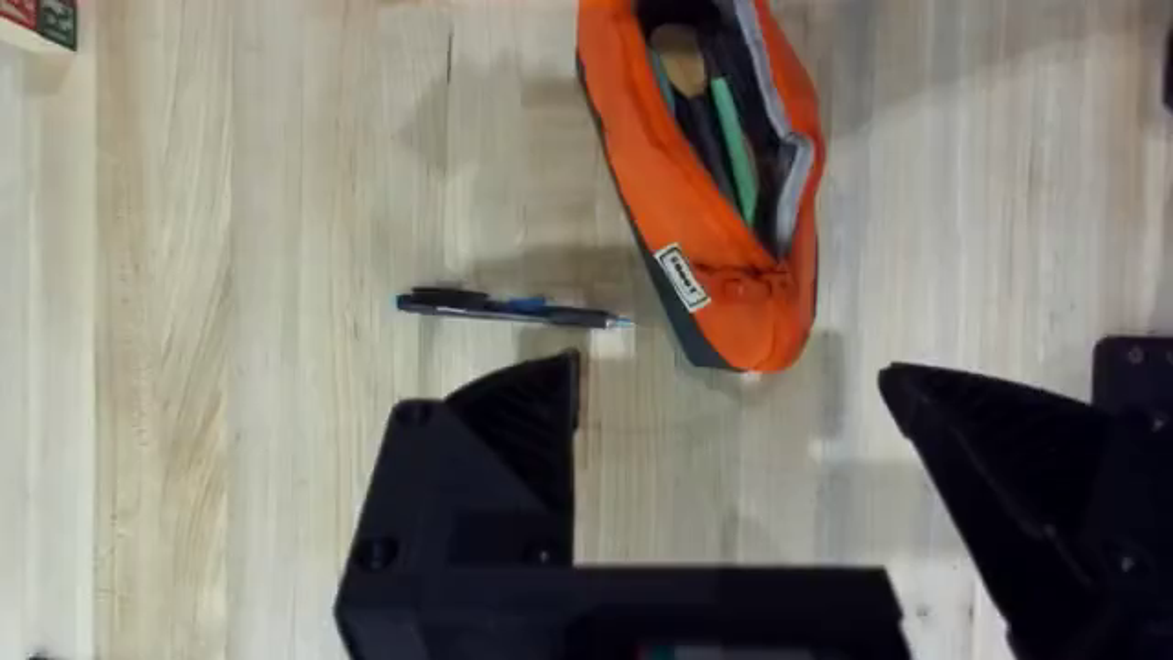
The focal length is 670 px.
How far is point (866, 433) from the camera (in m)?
0.392
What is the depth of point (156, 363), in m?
0.426
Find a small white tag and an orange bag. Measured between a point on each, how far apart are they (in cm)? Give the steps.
Small white tag: at (669, 257), depth: about 35.5 cm
Orange bag: at (735, 272), depth: about 32.1 cm
Offset in the image plane: about 2.9 cm
Depth offset = 35.5 - 32.1 = 3.4 cm
Total distance = sqrt(offset in the image plane^2 + depth offset^2) = sqrt(2.9^2 + 3.4^2) = 4.5 cm
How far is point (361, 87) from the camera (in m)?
0.410
